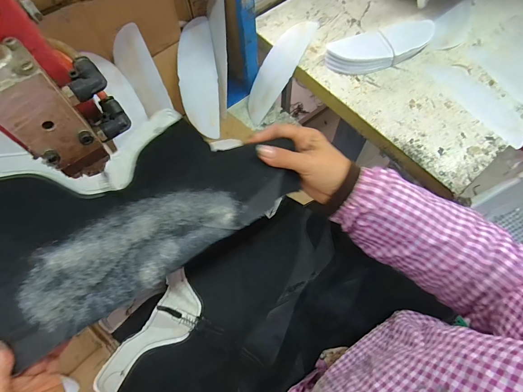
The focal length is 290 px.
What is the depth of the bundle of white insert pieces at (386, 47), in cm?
57.2
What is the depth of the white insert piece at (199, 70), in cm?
55.9
